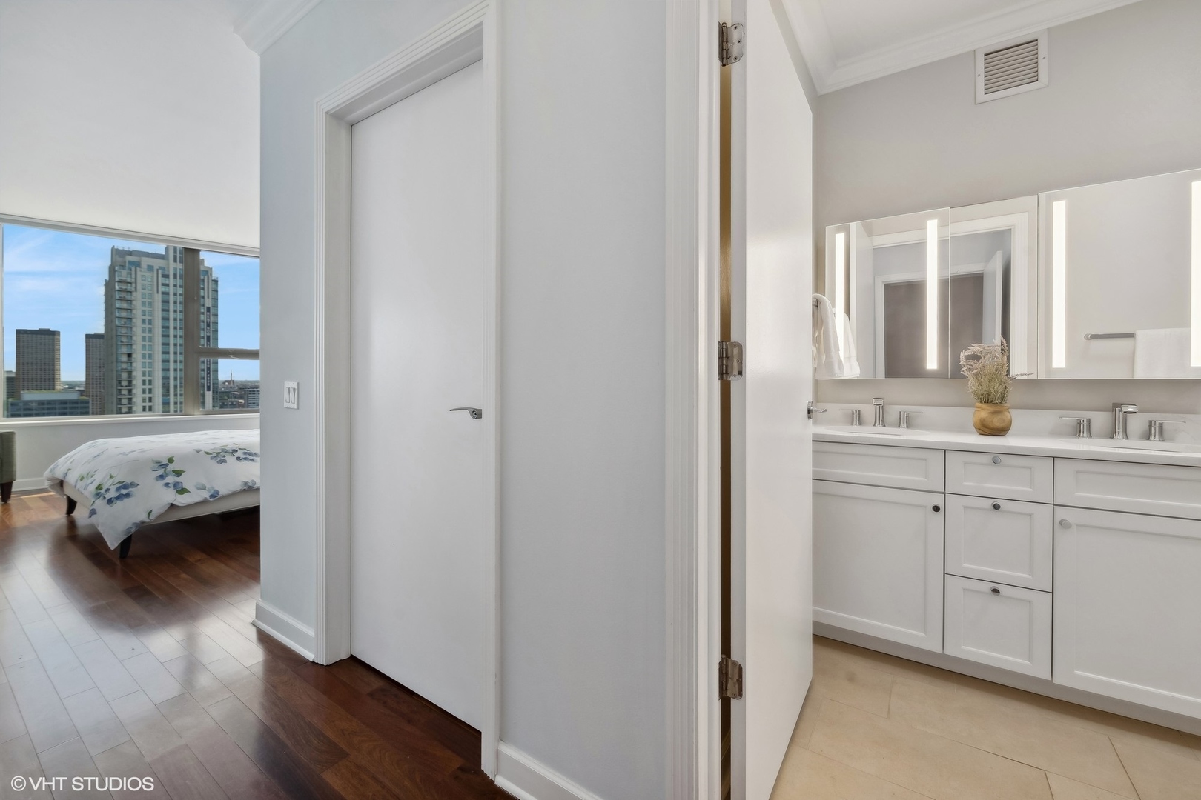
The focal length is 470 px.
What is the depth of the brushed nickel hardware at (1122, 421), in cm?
182.0
